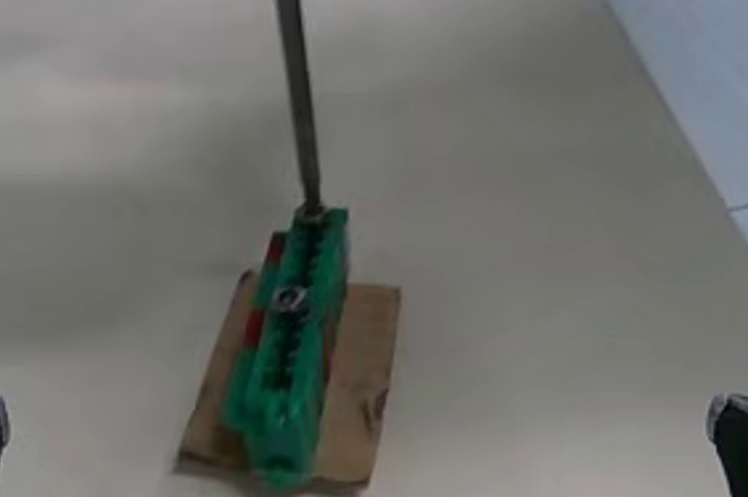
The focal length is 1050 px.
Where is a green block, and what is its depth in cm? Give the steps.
Location: (276, 387)
Edge pixels: (248, 337), (331, 352)
Apparent size = sqrt((331 - 248)^2 + (352 - 337)^2) = 84 px
Physical size: about 1.2 cm
Depth = focal length * physical size / apparent size = 1050 * 1.2 / 84 = 15.0 cm
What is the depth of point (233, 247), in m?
0.177
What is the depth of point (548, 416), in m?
0.153
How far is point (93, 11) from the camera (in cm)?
22.2
